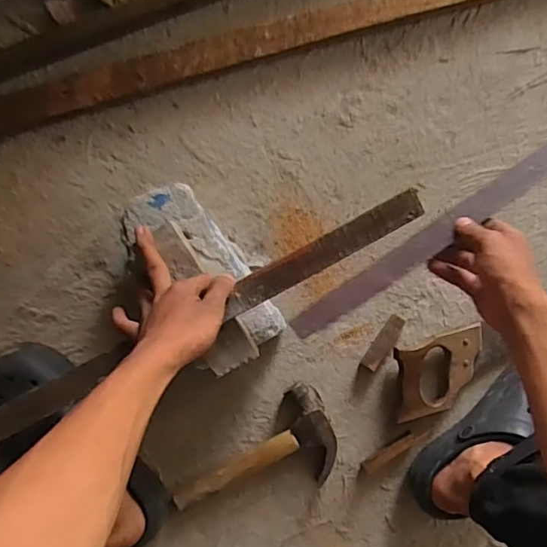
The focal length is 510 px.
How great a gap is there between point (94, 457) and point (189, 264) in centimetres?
27.1

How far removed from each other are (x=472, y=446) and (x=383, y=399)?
0.418 feet

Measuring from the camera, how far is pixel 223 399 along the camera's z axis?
0.653m

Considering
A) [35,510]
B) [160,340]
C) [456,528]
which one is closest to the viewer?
[35,510]

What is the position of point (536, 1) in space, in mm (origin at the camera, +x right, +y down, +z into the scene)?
(344, -348, 682)

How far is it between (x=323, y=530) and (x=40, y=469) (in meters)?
0.451

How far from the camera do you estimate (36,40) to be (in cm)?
68.7

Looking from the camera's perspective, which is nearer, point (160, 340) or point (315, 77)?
point (160, 340)

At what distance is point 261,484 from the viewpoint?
640mm

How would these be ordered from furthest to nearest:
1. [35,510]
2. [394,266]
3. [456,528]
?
[456,528]
[394,266]
[35,510]

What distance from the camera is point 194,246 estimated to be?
1.949 feet

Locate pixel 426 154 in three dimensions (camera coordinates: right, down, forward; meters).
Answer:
(0.200, -0.151, 0.672)

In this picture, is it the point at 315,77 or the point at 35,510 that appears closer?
the point at 35,510

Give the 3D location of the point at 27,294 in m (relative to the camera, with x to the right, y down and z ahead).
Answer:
(-0.300, 0.031, 0.665)

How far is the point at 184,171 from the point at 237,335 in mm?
239

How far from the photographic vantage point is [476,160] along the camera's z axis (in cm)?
67.0

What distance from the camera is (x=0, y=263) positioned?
0.666 meters

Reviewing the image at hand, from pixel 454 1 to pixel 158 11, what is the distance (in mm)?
365

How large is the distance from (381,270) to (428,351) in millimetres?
171

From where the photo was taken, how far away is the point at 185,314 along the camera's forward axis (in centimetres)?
47.5

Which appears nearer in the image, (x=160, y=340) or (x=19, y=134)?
(x=160, y=340)

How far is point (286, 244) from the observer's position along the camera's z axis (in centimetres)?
66.7

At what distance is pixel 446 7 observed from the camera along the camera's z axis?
67.4 centimetres
